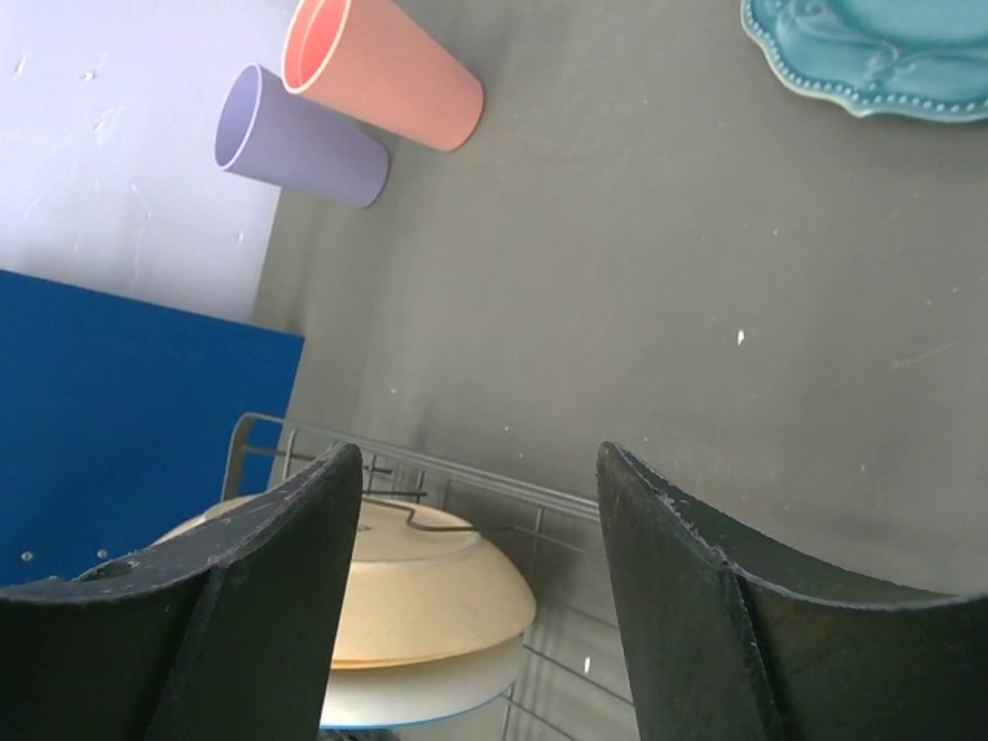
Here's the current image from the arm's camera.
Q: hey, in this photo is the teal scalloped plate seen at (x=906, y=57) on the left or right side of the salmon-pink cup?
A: right
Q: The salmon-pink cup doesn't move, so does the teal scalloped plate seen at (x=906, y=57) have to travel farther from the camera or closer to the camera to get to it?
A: farther
